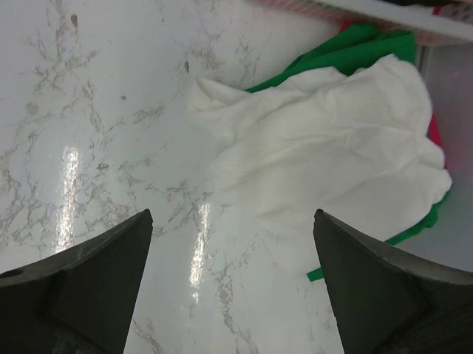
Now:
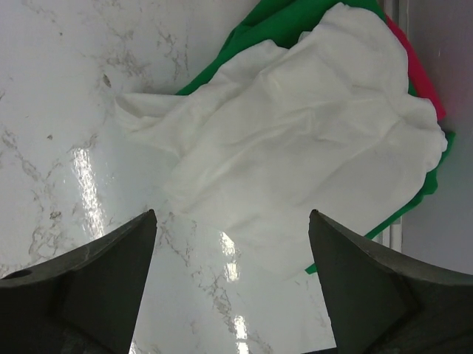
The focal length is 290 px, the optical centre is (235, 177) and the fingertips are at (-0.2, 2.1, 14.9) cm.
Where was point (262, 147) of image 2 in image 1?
[307, 148]
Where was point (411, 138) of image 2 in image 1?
[423, 173]
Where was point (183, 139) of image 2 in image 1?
[240, 128]
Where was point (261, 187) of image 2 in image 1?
[297, 182]
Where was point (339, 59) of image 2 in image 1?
[385, 93]
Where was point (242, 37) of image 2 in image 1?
[312, 60]
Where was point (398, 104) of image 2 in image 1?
[419, 143]
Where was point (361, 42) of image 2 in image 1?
[403, 86]
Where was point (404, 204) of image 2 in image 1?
[407, 228]
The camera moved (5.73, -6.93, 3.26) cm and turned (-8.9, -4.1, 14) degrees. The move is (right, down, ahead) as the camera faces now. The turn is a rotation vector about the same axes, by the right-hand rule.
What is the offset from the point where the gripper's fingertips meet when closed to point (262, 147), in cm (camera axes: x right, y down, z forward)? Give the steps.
Same point in image 1: (307, 148)
Lens distortion: small
Without the rotation = (307, 148) rotated by (8.9, 4.1, -14) degrees = (317, 80)
Parallax in y = 80 - 147 = -67 px
Pixels from centre = 80 - 177 = -97 px
Depth = (focal length * move down - pixels from centre * move ahead) / parallax = (290 * (-6.93) - (-97) * 3.26) / (-67) = (-2009.7 - (-316.22)) / (-67) = -1693.48 / (-67) = 25.3 cm
Right of the camera = (x - centre x) * depth / focal length = (262 - 235) * 25.3 / 290 = 2.4 cm
Down from the camera = (y - centre y) * depth / focal length = (147 - 177) * 25.3 / 290 = -2.6 cm
From the fingertips = (right, down, depth) - fingertips = (2.4, -2.6, 25.3) - (-0.2, 2.1, 14.9) = (2.6, -4.7, 10.4) cm
Between the fingers? no
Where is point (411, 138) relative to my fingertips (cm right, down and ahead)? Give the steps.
Same point in image 1: (423, 173)
Lens distortion: small
Without the rotation = (423, 173) rotated by (8.9, 4.1, -14) degrees = (447, 74)
Parallax in y = 74 - 138 = -64 px
Pixels from centre = 74 - 177 = -103 px
Depth = (focal length * move down - pixels from centre * move ahead) / parallax = (290 * (-6.93) - (-103) * 3.26) / (-64) = (-2009.7 - (-335.78)) / (-64) = -1673.92 / (-64) = 26.2 cm
Right of the camera ~ 16.2 cm
Down from the camera ~ -3.6 cm
From the fingertips = (right, down, depth) - fingertips = (16.2, -3.6, 26.2) - (-0.2, 2.1, 14.9) = (16.4, -5.7, 11.3) cm
Between the fingers? no
